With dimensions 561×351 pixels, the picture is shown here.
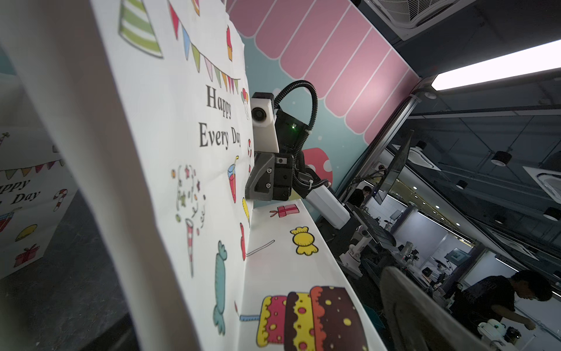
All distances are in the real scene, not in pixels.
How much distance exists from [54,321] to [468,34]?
158.10 inches

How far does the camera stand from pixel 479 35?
97.12 inches

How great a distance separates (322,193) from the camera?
1.465 ft

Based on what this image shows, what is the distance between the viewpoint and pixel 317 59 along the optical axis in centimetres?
70.1

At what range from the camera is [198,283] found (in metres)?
0.07

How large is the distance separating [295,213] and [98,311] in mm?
426

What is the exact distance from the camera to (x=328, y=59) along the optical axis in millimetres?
706

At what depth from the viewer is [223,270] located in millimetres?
101

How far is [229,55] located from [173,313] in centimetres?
17.2

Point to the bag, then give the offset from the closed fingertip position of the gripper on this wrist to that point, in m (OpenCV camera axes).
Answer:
(197, 182), offset (-0.038, -0.046, -0.009)

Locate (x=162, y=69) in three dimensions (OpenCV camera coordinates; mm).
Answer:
(-40, -31, 64)

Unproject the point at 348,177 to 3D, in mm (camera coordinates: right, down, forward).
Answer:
(264, 29, 798)

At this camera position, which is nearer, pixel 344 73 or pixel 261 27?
pixel 261 27

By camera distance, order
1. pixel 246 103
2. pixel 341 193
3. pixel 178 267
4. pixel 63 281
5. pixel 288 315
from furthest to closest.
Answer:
pixel 341 193 > pixel 63 281 > pixel 246 103 > pixel 288 315 > pixel 178 267

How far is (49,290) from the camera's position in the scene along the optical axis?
34.3 cm

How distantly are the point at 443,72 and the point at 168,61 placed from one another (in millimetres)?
839

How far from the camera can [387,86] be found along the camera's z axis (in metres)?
0.75

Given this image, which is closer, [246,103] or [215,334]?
[215,334]
